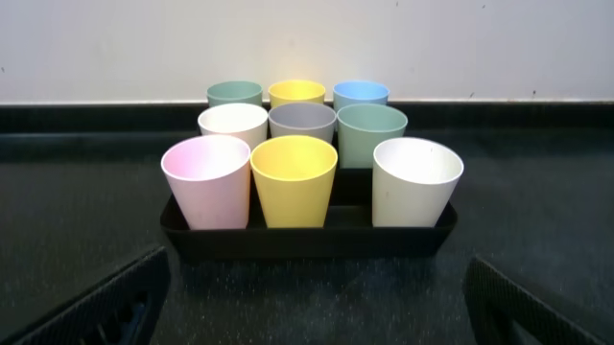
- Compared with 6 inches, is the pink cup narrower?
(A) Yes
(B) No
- A
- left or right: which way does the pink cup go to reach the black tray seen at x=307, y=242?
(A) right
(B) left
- A
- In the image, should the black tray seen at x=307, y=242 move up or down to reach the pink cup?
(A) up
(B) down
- A
